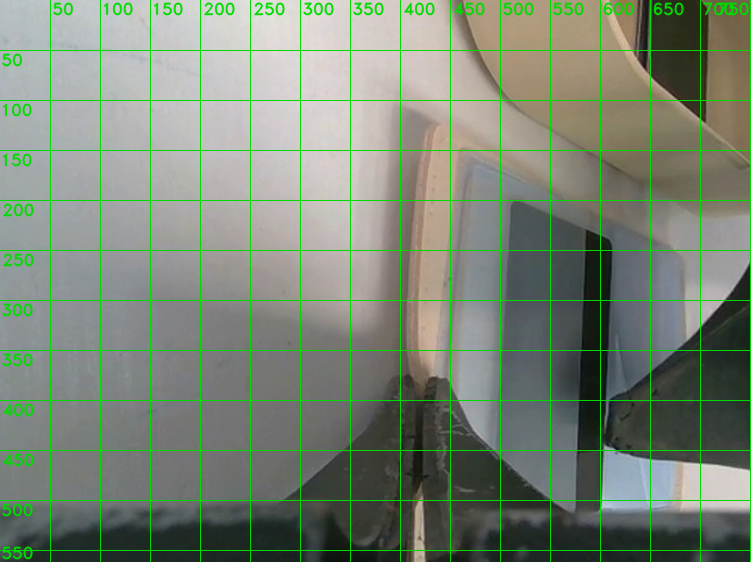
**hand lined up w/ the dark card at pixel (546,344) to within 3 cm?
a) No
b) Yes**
a

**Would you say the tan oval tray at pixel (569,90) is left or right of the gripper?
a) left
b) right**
b

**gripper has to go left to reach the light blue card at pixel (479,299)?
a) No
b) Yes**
a

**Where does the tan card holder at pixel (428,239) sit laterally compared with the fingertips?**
Right by 0.2 cm.

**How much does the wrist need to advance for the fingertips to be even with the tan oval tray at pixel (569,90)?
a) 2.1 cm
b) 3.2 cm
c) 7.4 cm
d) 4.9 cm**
c

